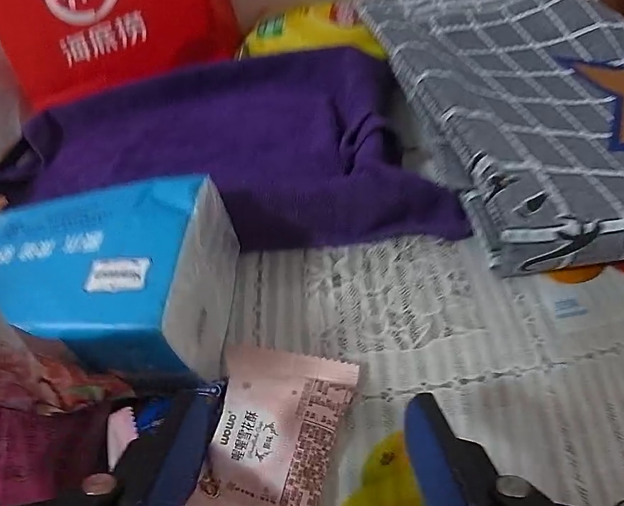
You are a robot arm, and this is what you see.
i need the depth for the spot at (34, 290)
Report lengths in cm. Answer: 15.5 centimetres
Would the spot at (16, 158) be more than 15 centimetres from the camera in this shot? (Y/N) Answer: Y
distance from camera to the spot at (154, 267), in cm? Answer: 15.3 centimetres
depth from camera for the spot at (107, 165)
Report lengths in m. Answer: 0.328 metres
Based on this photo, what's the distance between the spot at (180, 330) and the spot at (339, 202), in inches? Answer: 3.9 inches
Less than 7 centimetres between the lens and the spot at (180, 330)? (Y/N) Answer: N
